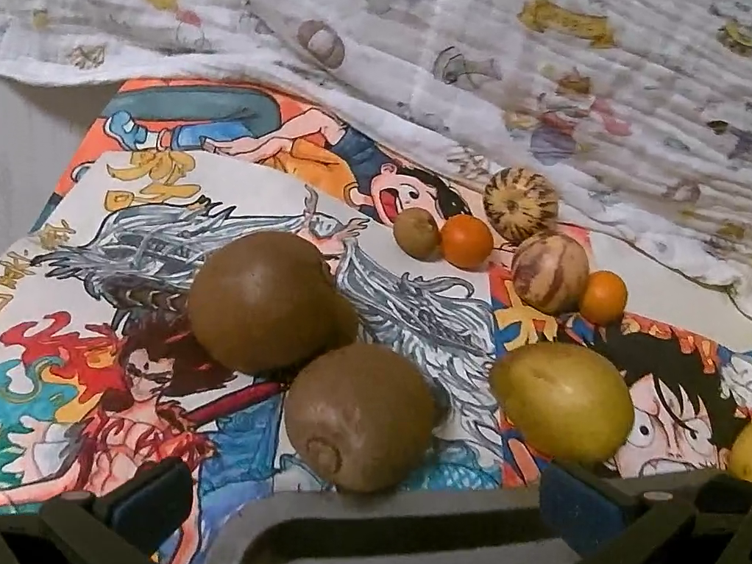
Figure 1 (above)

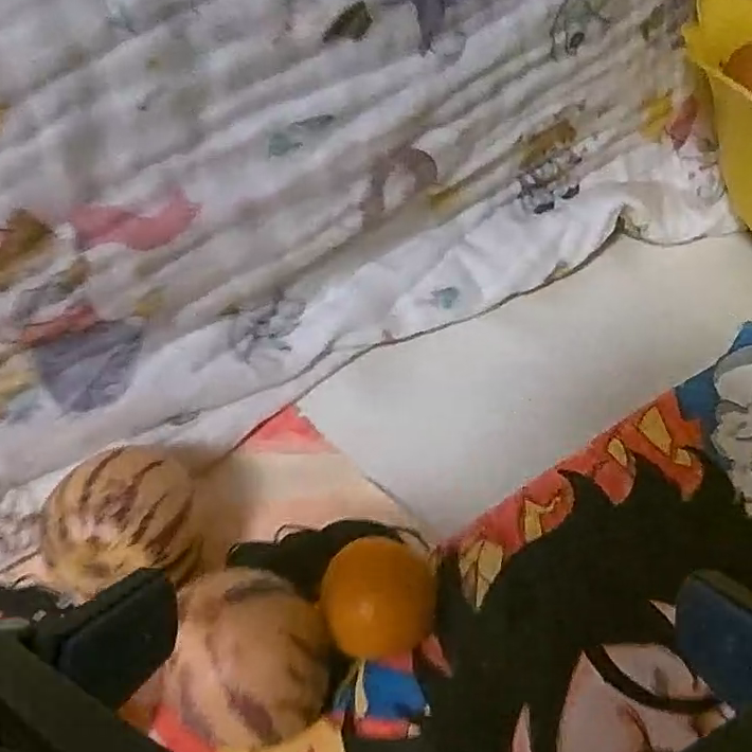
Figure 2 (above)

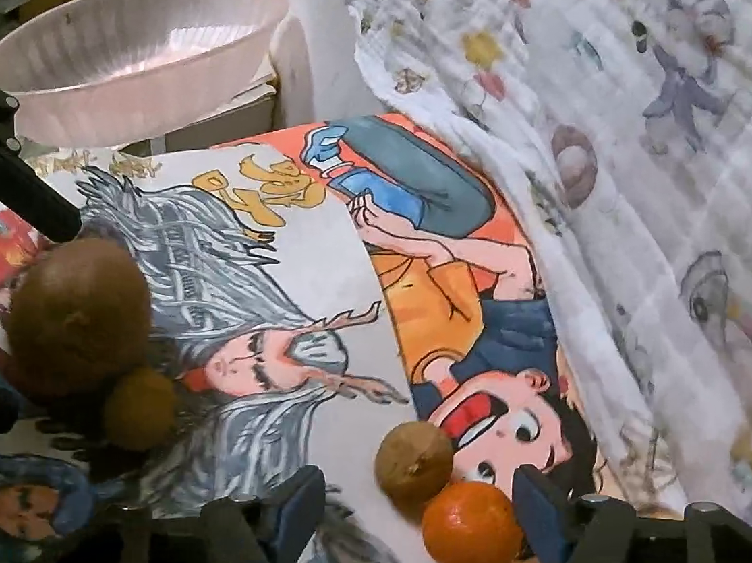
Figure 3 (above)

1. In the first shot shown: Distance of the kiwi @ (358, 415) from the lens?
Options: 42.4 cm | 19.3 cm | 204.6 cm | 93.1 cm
19.3 cm
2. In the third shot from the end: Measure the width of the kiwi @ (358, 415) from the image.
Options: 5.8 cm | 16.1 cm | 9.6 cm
5.8 cm
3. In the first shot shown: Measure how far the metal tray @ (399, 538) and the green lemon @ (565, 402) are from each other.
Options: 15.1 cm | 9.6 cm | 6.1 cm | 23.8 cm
9.6 cm
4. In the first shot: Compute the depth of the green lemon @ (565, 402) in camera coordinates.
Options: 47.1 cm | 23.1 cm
23.1 cm
